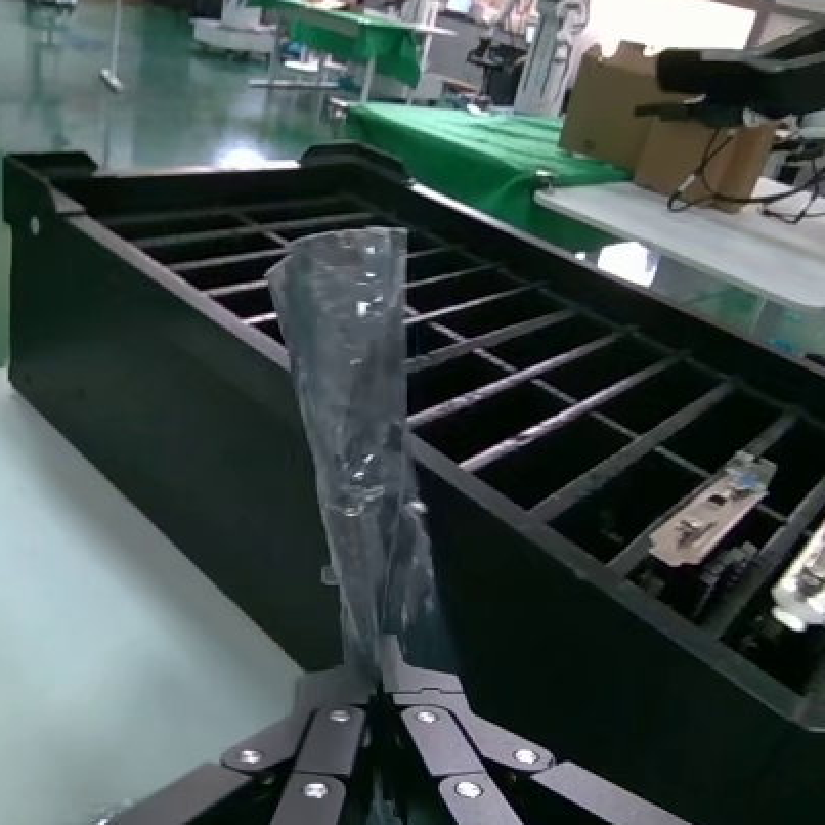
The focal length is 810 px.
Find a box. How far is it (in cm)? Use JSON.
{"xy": [674, 148], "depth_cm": 174.7}
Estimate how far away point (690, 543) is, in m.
0.335
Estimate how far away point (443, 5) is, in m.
5.504
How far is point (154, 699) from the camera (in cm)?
36.9
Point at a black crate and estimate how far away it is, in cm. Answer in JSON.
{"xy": [561, 412], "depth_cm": 43.1}
